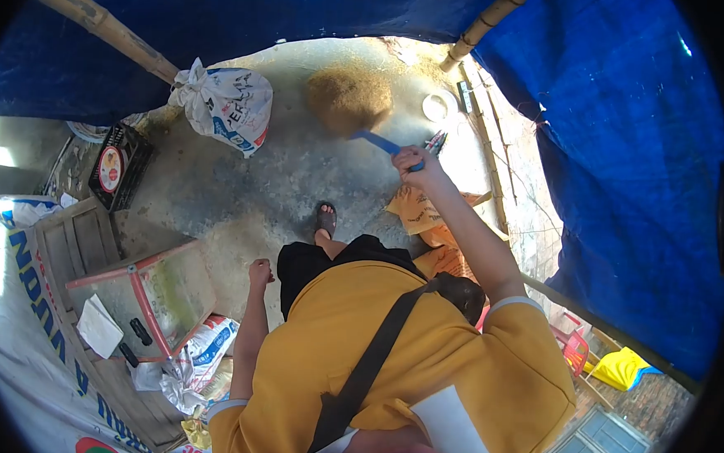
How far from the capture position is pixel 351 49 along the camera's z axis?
3.814 ft

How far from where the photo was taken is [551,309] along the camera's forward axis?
1.844 meters

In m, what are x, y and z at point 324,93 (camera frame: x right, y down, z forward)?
(-0.176, -0.650, 1.116)

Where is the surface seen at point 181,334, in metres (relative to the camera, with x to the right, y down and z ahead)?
(-0.767, 0.475, 0.815)

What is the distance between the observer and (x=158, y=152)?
103.7 cm

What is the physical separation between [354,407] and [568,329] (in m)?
3.188

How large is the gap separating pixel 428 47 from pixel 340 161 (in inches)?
35.94

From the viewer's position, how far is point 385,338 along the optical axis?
235 mm

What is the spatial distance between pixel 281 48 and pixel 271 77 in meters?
0.189

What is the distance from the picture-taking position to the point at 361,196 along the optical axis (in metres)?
1.291

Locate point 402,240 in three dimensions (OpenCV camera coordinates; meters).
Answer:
(0.228, 0.079, 1.404)

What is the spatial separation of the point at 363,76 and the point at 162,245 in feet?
4.910

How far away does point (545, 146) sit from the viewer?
79.8 centimetres

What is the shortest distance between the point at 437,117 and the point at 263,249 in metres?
1.212

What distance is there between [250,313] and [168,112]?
1328 millimetres

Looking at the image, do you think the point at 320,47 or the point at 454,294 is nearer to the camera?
the point at 454,294

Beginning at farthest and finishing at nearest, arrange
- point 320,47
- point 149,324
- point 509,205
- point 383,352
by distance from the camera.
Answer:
1. point 509,205
2. point 320,47
3. point 149,324
4. point 383,352

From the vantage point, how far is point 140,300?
1.967ft

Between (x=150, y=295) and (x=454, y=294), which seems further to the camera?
(x=150, y=295)

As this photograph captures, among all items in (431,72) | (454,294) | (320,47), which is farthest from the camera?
(431,72)

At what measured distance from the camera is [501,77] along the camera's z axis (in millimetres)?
850

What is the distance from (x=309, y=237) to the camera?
4.197 feet
